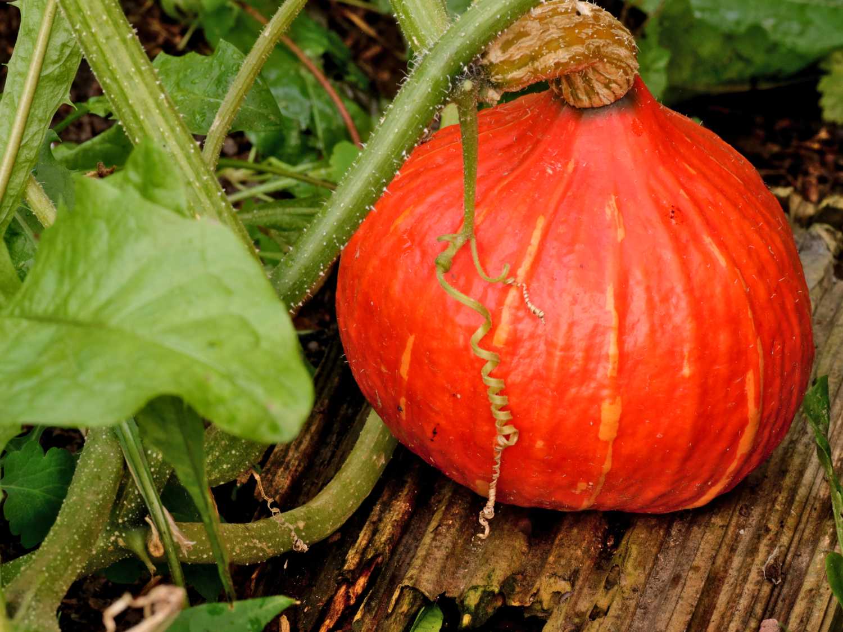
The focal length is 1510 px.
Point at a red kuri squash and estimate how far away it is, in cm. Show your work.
Position in the image: (607, 295)
Endpoints: (340, 265), (812, 350)
Span in pixels = sqrt((812 - 340)^2 + (350 - 265)^2) = 480 px
Actual span: about 18.1 cm
Depth = focal length * actual span / span in pixels = 1510 * 18.1 / 480 = 56.9 cm
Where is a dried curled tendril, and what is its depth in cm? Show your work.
Position in the image: (446, 261)
Endpoints: (463, 82), (486, 535)
Span in pixels = sqrt((486 - 463)^2 + (535 - 82)^2) = 454 px
Actual span: about 16.4 cm
Depth = focal length * actual span / span in pixels = 1510 * 16.4 / 454 = 54.5 cm
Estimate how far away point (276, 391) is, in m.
0.43
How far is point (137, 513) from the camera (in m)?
0.55
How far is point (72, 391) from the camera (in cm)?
43.5
